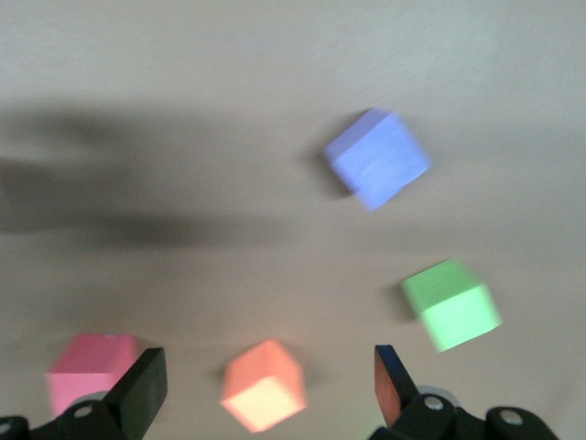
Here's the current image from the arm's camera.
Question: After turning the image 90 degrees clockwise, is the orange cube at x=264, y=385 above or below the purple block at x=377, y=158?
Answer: Above.

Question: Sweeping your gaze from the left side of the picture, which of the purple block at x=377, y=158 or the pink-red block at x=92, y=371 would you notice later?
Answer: The purple block.

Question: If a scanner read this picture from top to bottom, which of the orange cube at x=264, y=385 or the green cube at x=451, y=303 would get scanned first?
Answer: The green cube.

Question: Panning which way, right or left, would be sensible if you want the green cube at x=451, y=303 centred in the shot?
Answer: Right.

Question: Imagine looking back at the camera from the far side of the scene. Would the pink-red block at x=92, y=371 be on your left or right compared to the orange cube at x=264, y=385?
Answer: Right.

